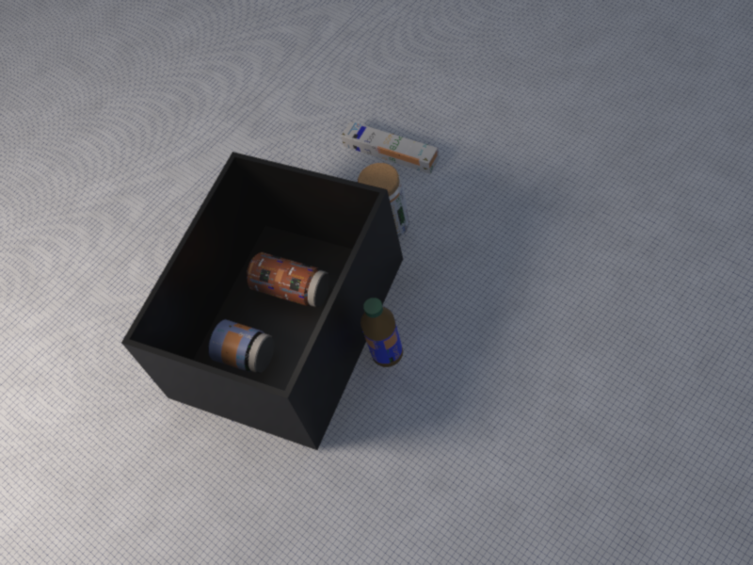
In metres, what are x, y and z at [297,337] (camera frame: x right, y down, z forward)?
(-0.143, 0.100, 1.671)

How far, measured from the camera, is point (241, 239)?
5.686 feet

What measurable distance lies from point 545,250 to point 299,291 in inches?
17.99

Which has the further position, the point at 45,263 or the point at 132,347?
the point at 45,263

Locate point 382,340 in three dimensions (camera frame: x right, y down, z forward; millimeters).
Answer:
(10, 96, 1530)

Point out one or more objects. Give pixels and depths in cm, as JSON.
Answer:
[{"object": "bottle", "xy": [381, 333], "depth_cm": 151.4}, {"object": "box", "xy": [391, 147], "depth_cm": 182.4}]

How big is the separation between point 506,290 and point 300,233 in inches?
16.35

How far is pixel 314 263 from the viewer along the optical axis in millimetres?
1749

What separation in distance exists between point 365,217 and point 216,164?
445mm

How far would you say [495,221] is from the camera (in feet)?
5.707

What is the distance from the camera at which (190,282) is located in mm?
1598

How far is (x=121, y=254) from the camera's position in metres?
1.832

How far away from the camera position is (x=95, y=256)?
1.839 metres

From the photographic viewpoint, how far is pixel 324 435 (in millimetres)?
1569

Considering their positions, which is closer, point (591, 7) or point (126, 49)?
point (591, 7)

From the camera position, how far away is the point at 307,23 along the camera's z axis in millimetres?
2092

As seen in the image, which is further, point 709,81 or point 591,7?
point 591,7

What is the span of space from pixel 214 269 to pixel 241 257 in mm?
98
